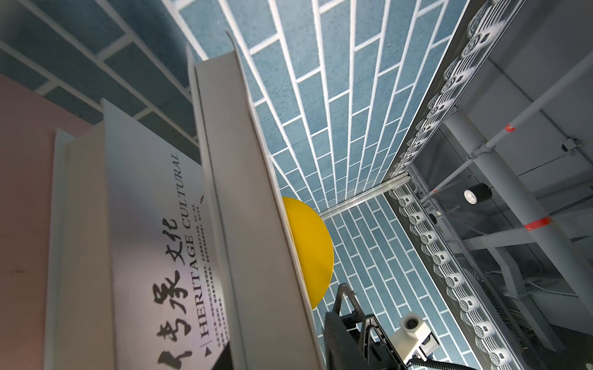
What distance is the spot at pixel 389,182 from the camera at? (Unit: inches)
approx. 35.4 inches
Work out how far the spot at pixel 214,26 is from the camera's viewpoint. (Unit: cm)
approx. 19.9 centimeters
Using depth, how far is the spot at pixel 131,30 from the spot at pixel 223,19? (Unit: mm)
approx. 79 millimeters
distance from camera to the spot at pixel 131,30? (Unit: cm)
approx. 18.0 centimeters
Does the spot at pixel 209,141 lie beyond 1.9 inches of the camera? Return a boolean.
true
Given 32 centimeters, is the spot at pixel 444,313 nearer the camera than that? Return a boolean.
false
